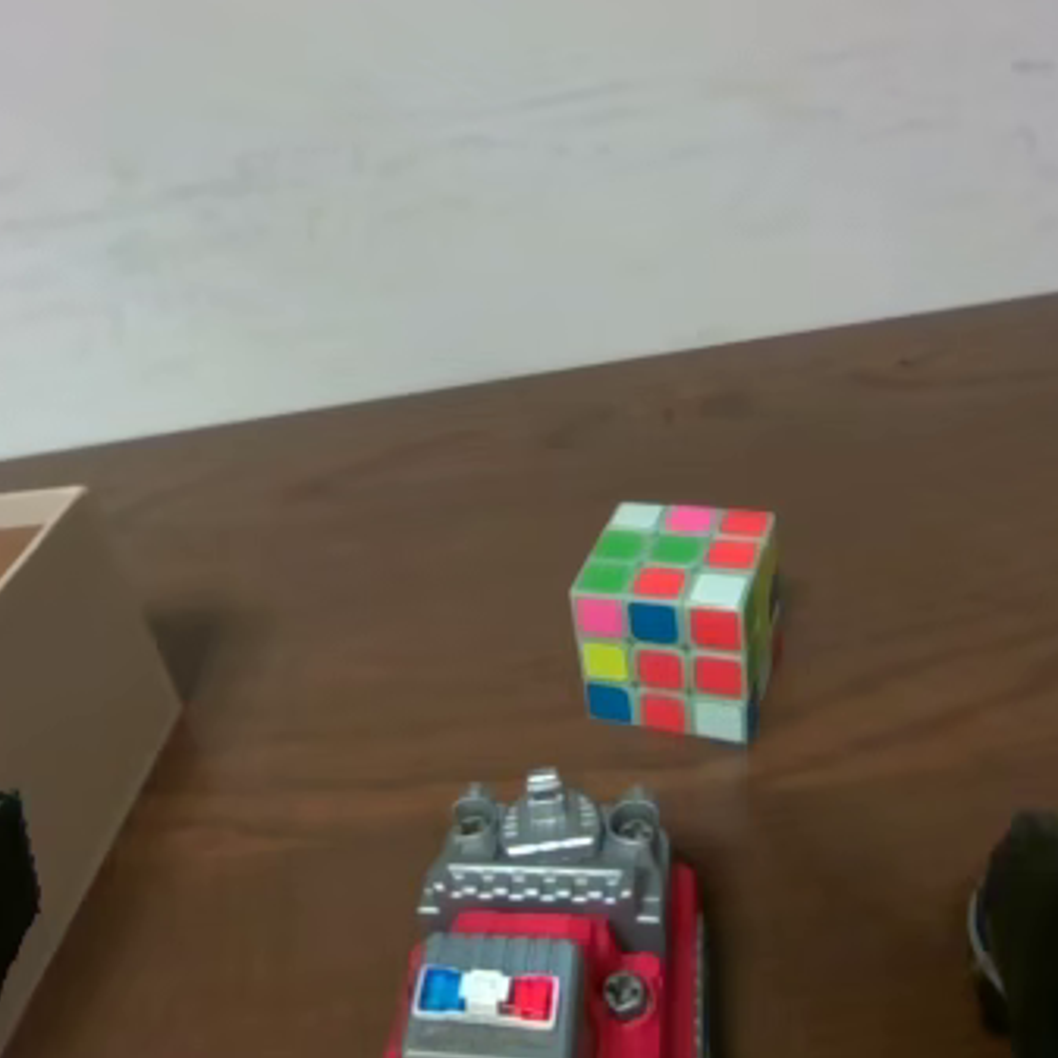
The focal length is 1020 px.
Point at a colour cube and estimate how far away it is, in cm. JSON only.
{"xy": [679, 588], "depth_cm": 31.2}
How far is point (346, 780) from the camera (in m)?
0.347
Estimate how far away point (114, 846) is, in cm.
33.9
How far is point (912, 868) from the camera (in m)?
0.278
